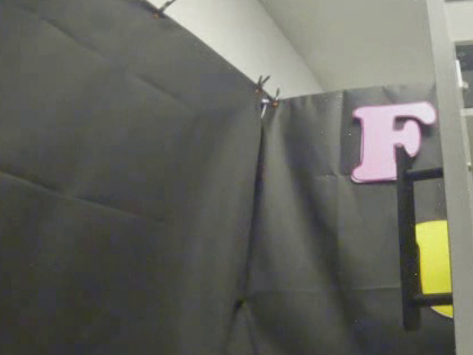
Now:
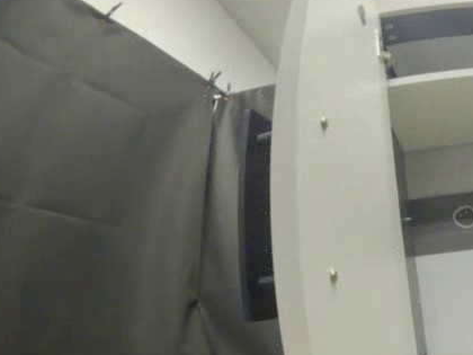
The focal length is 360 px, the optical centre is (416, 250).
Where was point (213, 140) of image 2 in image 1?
[263, 144]
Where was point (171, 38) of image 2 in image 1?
[215, 38]
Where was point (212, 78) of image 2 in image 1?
[260, 82]
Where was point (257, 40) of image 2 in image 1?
[296, 44]
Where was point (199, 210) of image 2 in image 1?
[247, 212]
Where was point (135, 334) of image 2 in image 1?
[181, 330]
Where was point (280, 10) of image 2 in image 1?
[322, 16]
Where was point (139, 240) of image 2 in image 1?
[189, 239]
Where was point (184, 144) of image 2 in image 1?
[234, 147]
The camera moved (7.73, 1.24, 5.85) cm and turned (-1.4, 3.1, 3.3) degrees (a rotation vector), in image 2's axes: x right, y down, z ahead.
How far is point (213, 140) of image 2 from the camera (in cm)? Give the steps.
In image 1: (263, 144)
Lens distortion: too large to triangulate
Depth: about 118.1 cm
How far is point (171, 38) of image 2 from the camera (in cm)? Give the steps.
In image 1: (215, 38)
Lens distortion: too large to triangulate
Depth: about 142.9 cm
